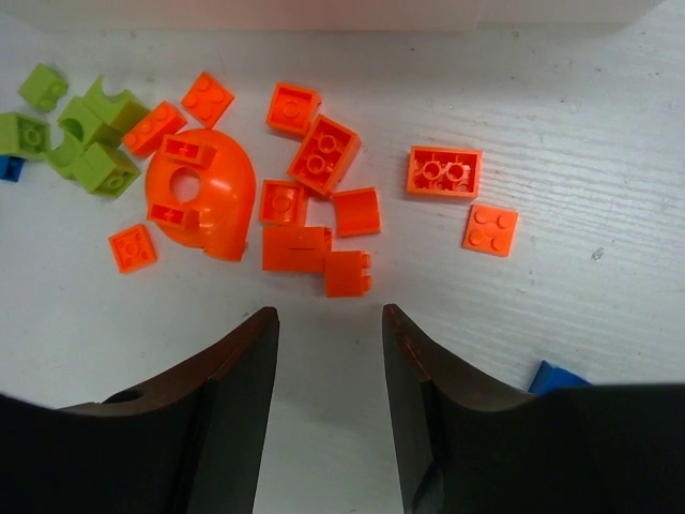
[request] With x counting up from the image's left edge, would assigning the small orange brick at x=134, y=252's x to the blue lego at x=550, y=379 by mistake give an x that is too large or too small?
[A] too large
[B] too small
[reply] [B]
[request] Bucketing x into two bins where bin 0 is the left half, which does the blue lego at x=550, y=379 fall in, column 1 or column 0?
[A] column 0
[B] column 1
[reply] [B]
[request] Reading the picture as a north-up map, is the lime green brick at x=46, y=86 further north than the small orange brick at x=134, y=252?
[A] yes
[B] no
[reply] [A]
